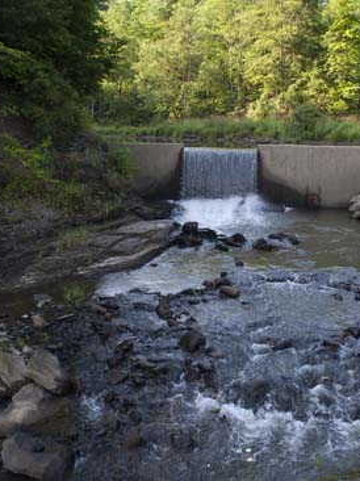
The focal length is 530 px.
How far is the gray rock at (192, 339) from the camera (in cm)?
599.2
